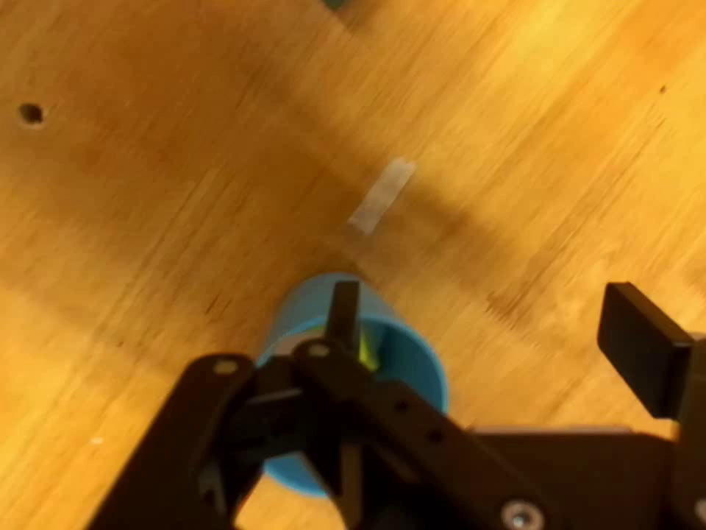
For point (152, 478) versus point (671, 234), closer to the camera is point (152, 478).
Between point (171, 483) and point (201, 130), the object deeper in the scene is point (201, 130).
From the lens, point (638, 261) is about 0.306 metres away.
